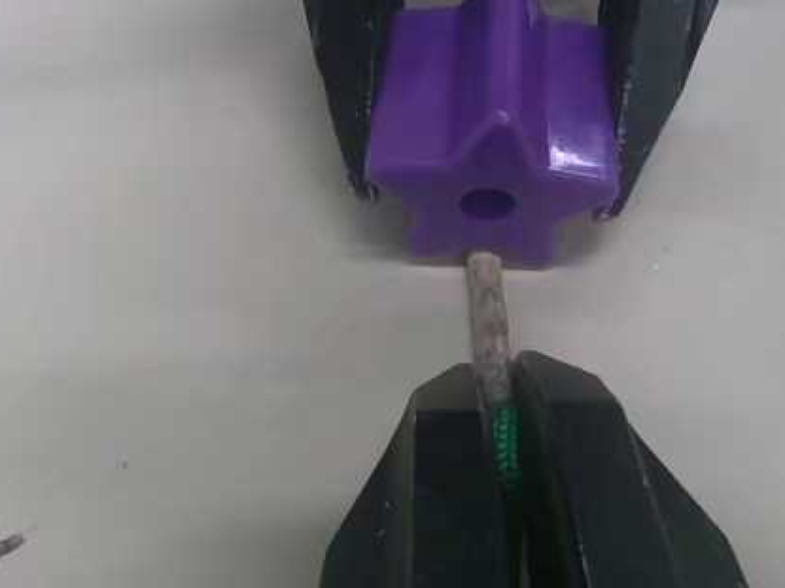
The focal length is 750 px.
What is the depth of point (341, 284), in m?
0.110
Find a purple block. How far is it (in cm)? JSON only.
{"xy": [492, 118], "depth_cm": 8.4}
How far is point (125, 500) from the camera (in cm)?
9.7
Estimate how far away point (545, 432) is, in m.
0.075
